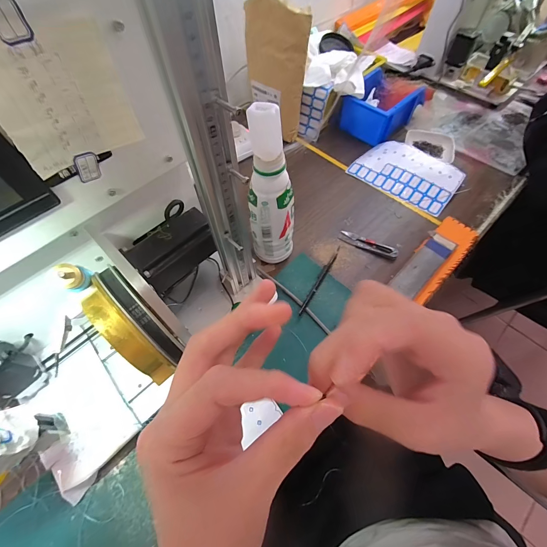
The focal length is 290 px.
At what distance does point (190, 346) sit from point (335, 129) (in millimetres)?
659

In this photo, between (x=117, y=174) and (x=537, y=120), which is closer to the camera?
(x=117, y=174)

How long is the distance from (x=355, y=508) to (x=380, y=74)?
83.8cm

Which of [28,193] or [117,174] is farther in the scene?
[117,174]

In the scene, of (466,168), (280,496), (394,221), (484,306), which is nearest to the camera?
(280,496)

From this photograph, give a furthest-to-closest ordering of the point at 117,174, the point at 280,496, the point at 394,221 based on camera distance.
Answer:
the point at 394,221, the point at 280,496, the point at 117,174

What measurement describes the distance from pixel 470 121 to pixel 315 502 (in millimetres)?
822

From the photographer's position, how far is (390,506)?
0.383 meters

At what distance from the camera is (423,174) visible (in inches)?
22.77

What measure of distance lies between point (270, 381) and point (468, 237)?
51.0 centimetres

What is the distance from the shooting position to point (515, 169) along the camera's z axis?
58.3cm

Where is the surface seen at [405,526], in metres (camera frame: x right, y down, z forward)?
(0.166, 0.320, 0.349)

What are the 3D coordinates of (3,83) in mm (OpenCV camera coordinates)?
(-174, -122, 187)

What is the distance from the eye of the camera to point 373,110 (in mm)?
583

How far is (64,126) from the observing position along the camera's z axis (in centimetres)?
22.6

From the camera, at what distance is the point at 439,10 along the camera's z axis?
647 millimetres

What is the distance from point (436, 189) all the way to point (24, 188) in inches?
24.28

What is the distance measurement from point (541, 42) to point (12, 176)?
0.971m

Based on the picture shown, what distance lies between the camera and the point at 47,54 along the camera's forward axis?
0.198 meters

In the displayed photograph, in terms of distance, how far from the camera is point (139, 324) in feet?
0.753

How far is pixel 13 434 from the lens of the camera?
25.1 cm

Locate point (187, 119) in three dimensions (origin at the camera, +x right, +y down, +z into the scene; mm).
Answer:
(-62, -110, 210)
